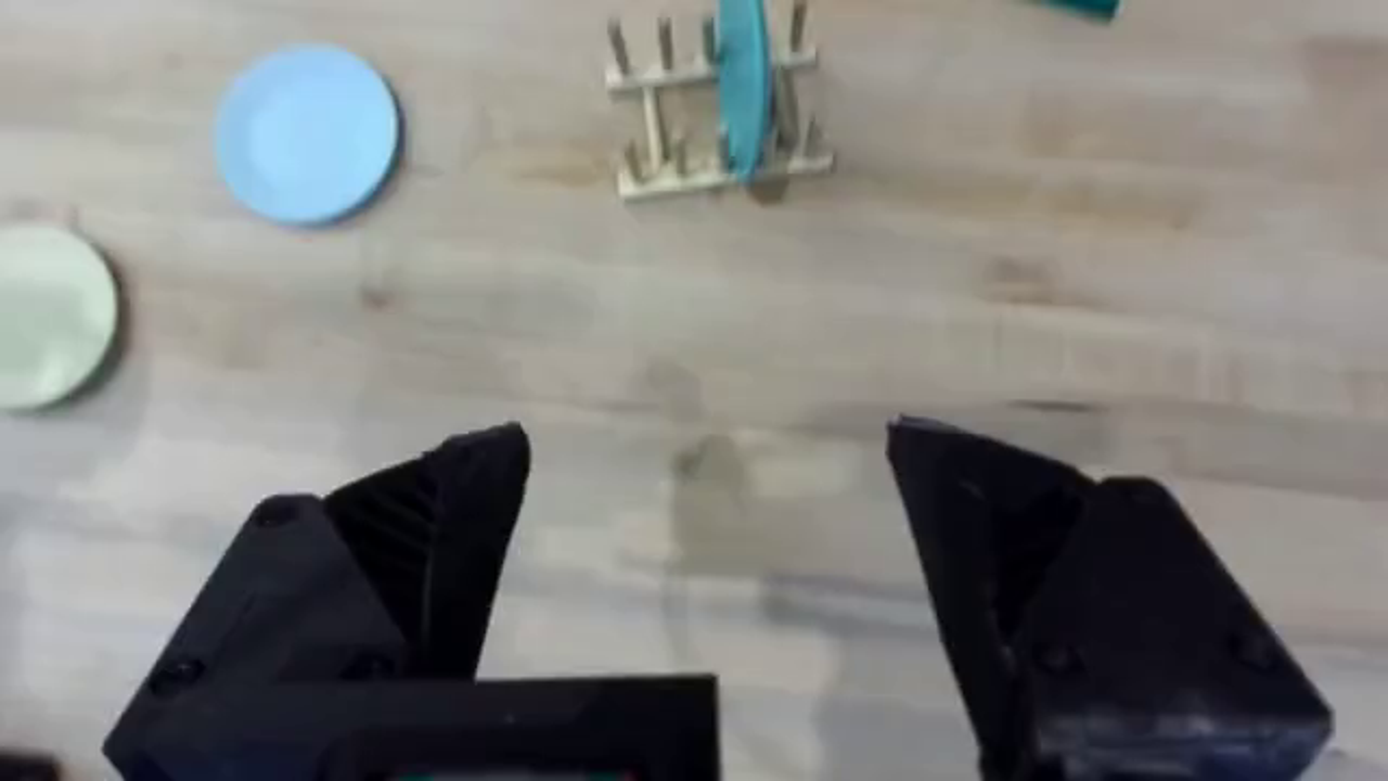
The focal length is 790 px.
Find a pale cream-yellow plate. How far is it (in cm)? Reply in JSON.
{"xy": [40, 317], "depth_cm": 49.1}
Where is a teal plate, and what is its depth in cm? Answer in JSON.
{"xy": [742, 85], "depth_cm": 38.4}
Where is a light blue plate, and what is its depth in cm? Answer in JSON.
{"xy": [306, 135], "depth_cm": 49.0}
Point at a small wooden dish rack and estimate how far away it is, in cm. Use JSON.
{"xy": [690, 113], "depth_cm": 48.4}
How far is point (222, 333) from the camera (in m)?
0.485
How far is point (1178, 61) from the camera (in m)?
0.476
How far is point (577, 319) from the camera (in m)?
0.476
